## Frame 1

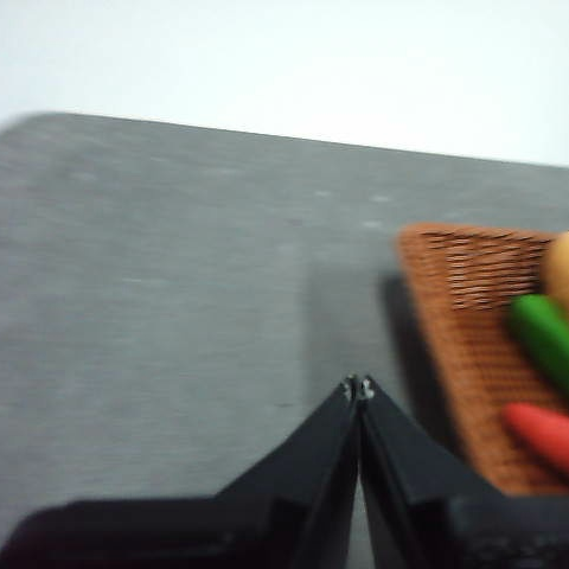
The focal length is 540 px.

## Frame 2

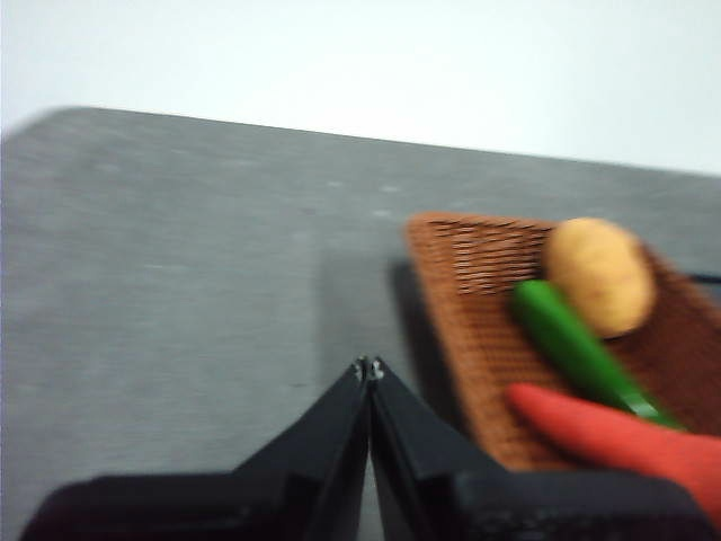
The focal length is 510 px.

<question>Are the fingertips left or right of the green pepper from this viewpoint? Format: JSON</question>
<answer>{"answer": "left"}</answer>
